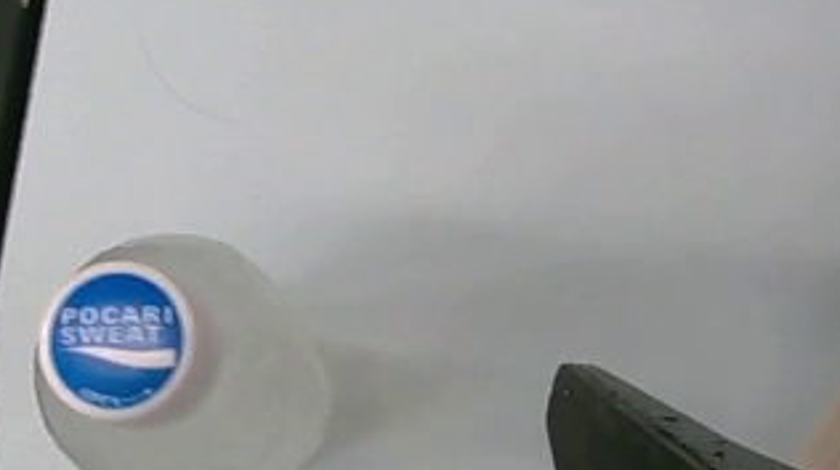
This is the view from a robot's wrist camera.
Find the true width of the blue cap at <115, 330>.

2.7cm.

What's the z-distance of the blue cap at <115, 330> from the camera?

18.5cm.

